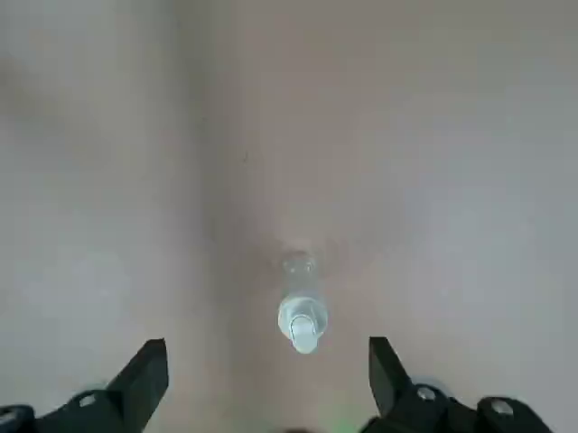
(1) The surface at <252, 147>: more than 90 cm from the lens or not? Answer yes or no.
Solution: No
